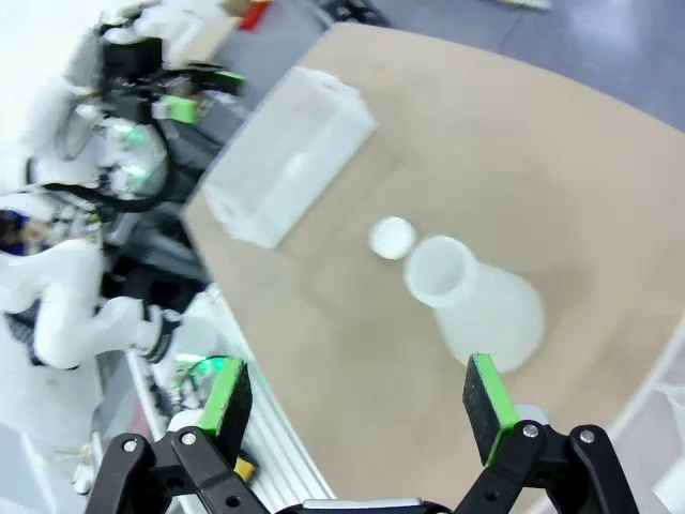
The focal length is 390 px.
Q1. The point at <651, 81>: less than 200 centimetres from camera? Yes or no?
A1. yes

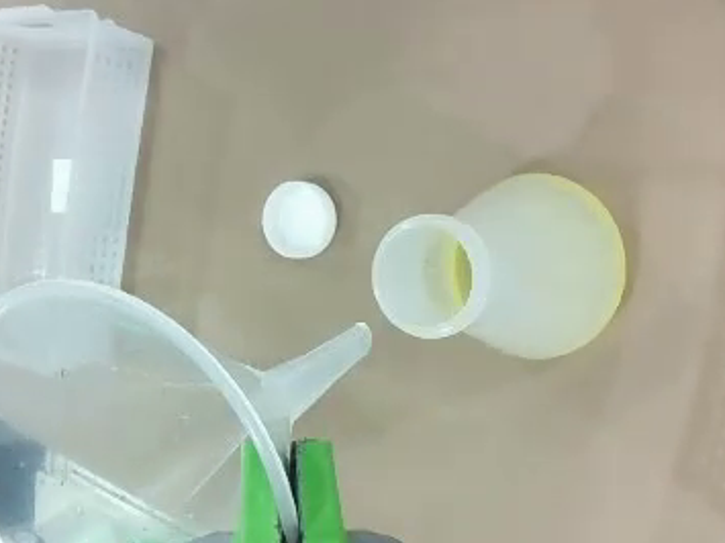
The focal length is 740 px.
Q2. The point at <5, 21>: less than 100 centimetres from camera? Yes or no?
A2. yes

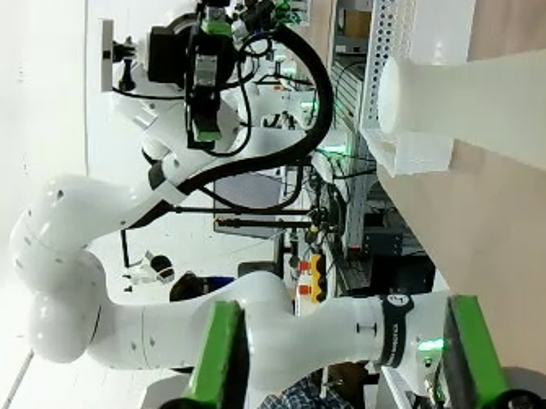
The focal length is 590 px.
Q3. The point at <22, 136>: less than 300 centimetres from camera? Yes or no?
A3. no

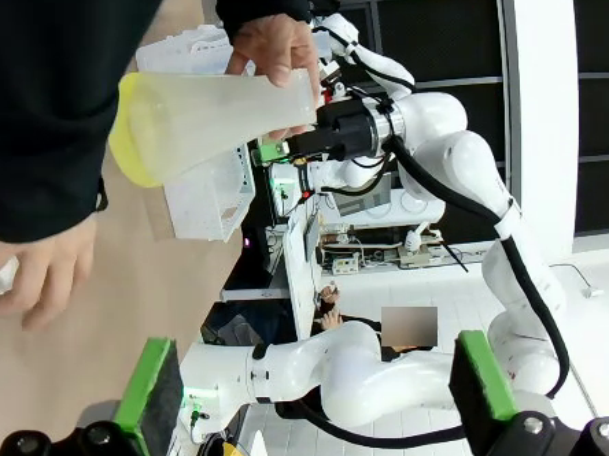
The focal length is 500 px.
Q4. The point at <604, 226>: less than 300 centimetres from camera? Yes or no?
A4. no

